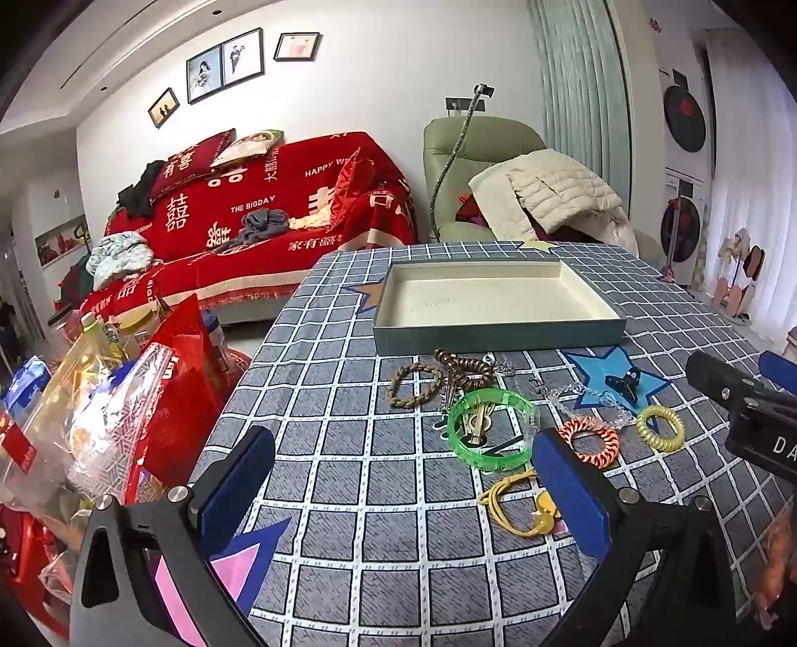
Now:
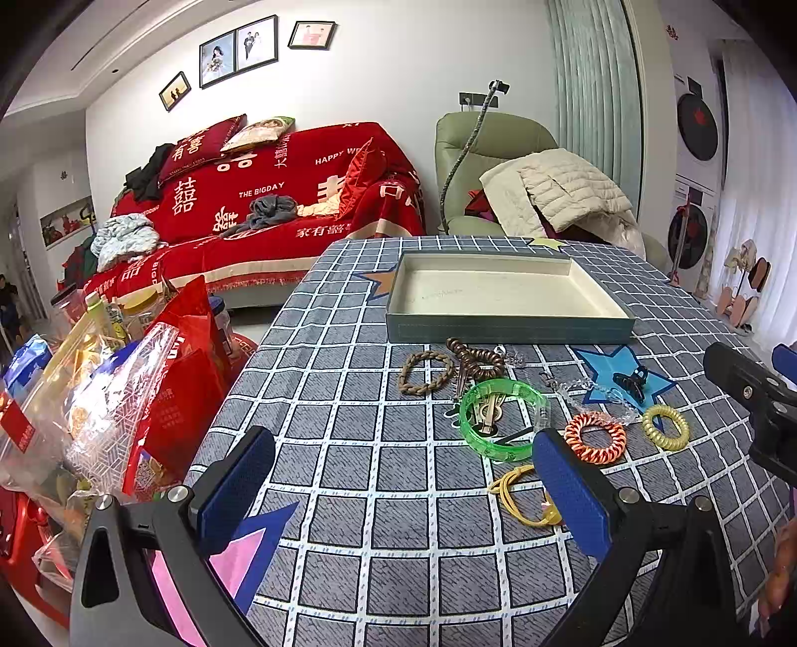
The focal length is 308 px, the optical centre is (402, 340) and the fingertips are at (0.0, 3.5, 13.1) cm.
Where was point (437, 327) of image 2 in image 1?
[425, 338]
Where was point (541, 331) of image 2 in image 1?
[531, 336]
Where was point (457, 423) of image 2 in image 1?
[446, 434]
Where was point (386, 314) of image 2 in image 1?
[374, 328]
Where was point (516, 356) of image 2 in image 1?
[505, 364]
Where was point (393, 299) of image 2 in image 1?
[382, 312]
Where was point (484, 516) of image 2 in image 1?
[474, 527]
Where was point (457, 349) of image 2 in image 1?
[444, 360]
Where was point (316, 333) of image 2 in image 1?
[306, 349]
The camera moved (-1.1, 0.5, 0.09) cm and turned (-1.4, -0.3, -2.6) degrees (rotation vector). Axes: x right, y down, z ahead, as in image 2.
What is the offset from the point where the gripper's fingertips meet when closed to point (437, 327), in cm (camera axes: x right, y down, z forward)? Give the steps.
Same point in image 1: (425, 338)
Lens distortion: too large to triangulate
Depth by eye ≈ 31.3 cm
Right of the camera = (x - centre x) * depth / focal length = (437 - 402) * 31.3 / 308 = 3.6 cm
Down from the camera = (y - centre y) * depth / focal length = (327 - 340) * 31.3 / 308 = -1.3 cm
From the fingertips = (right, down, depth) - fingertips = (3.6, -1.3, 31.3) - (0.0, 3.5, 13.1) = (3.6, -4.8, 18.2) cm
Would closing now pinch that exact spot? no
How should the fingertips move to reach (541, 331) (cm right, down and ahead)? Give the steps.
Same point in image 1: (531, 336)
Lens distortion: small
With the camera's turn undone = (531, 336) rotated by (1.4, 0.3, 2.6) degrees = (533, 334)
Parallax in x = 533 - 541 = -8 px, too small to triangulate
Depth by eye ≈ 30.5 cm
Right of the camera ≈ 14.8 cm
Down from the camera ≈ -1.0 cm
From the fingertips = (right, down, depth) - fingertips = (14.8, -1.0, 30.5) - (0.0, 3.5, 13.1) = (14.8, -4.5, 17.4) cm
Would closing now pinch that exact spot? no
